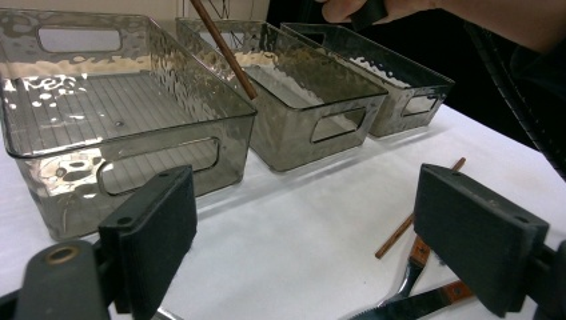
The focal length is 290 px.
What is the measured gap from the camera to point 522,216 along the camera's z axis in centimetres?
6.5

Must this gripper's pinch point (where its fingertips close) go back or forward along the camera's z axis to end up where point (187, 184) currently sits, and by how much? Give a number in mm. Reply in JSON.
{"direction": "back", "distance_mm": 28}

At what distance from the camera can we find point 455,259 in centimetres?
7.9

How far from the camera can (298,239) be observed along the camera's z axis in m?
0.24

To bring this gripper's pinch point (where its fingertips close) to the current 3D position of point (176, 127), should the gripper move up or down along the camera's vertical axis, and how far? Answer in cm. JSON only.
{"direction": "up", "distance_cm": 2.9}

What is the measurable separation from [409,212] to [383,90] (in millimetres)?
144

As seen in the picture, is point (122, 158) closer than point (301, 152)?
Yes

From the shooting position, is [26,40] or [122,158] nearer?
[122,158]

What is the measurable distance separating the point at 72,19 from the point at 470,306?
483 millimetres

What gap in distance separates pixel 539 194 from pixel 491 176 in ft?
0.20

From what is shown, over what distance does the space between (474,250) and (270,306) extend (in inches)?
5.83

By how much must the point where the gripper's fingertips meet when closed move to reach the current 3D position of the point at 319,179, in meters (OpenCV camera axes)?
(0.029, 0.013, 0.193)

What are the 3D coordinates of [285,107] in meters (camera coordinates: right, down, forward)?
(0.002, -0.046, 0.254)

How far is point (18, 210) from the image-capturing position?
0.670ft

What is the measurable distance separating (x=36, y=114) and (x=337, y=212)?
12.39 inches

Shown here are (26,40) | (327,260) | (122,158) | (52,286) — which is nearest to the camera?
(52,286)

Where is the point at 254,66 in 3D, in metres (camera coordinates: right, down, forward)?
(-0.052, -0.169, 0.518)

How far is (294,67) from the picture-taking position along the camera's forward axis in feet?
1.55

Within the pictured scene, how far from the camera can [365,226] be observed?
10.47 inches

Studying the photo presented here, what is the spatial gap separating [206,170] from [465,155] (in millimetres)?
379

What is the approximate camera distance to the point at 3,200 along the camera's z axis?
0.21m

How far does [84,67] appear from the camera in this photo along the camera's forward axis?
0.36m

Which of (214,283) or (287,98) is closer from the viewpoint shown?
(214,283)

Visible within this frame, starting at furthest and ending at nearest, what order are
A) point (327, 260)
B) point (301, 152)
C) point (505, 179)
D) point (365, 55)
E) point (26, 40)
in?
point (365, 55), point (505, 179), point (26, 40), point (301, 152), point (327, 260)

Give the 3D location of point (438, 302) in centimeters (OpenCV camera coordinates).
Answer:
(11.3, 10.3, 20.8)

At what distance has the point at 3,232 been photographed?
0.19 m

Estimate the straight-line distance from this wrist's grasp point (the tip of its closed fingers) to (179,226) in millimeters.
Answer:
52
